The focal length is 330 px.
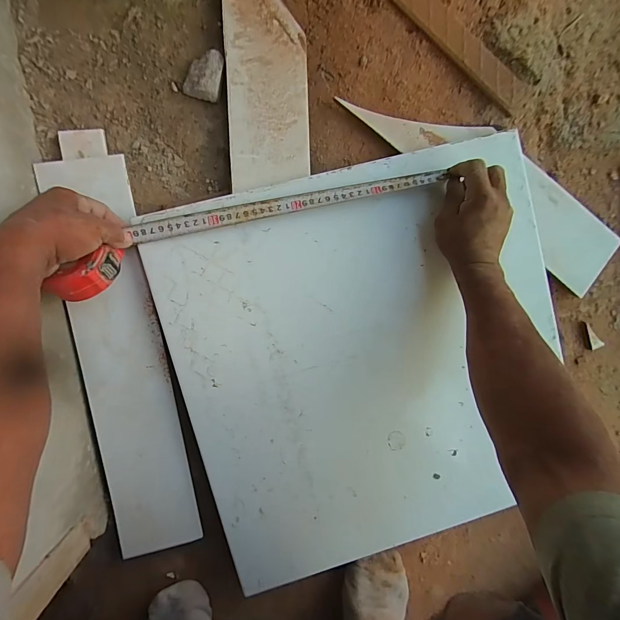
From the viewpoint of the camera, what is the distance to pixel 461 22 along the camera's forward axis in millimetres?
432

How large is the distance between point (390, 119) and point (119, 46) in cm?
34.7

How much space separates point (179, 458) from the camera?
1.397ft

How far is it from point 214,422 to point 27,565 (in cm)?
20.0

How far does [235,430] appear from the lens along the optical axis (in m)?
0.412

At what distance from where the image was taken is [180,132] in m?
0.420

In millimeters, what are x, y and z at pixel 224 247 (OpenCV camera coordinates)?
(-102, -76, 397)

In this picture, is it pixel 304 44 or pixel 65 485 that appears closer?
pixel 65 485

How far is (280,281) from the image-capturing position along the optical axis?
1.340ft

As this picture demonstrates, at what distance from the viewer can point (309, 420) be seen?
420 millimetres

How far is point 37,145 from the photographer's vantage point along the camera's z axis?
0.396m

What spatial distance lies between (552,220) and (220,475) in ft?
1.845

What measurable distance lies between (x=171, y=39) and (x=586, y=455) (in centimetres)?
60.8

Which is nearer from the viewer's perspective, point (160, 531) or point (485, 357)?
point (485, 357)

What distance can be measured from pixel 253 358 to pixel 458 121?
1.374 feet

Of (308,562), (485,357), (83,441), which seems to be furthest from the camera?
(308,562)

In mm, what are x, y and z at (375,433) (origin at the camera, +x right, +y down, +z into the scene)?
(86, 161, 431)

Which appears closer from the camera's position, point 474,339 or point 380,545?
point 474,339

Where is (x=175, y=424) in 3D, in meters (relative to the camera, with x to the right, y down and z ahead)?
(-0.172, 0.147, 0.424)

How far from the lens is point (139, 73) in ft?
1.349

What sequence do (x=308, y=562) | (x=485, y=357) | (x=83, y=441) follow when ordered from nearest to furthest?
(x=485, y=357)
(x=83, y=441)
(x=308, y=562)

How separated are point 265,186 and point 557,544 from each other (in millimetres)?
420

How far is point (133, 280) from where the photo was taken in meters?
0.402
